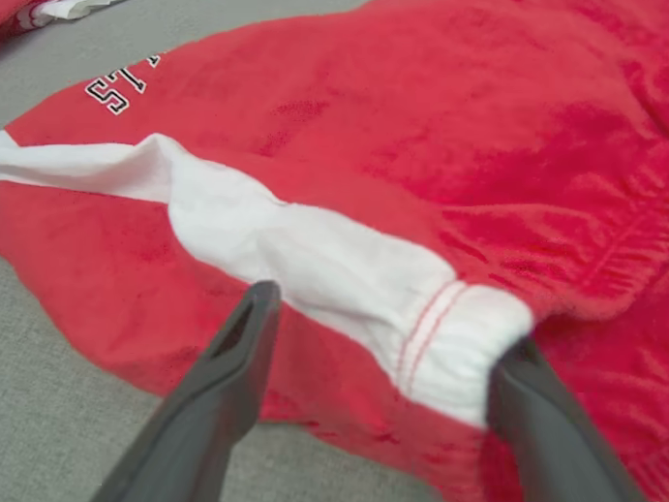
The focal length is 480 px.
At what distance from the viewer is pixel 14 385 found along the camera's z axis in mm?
181

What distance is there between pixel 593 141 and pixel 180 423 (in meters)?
0.121

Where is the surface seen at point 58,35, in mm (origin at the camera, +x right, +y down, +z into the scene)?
(-228, -179, 417)

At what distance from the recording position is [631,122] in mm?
124

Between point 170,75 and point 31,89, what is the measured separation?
197 millimetres

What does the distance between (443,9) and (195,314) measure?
0.121 m

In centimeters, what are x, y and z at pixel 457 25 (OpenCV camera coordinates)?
(3.7, -6.8, 14.4)

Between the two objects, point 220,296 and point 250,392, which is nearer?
point 250,392

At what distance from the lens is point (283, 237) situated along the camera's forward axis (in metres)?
0.117

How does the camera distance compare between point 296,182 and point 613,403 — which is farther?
point 296,182

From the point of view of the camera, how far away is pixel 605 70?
0.425 feet

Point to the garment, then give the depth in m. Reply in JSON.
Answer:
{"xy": [438, 121], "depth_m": 0.135}

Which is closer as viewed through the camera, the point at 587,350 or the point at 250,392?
the point at 250,392

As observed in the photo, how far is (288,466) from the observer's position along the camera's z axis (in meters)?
0.129

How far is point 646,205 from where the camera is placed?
11.9 centimetres

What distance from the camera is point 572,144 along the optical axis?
4.94 inches

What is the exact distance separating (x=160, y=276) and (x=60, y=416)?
0.192 ft

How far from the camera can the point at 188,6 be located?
0.368 meters
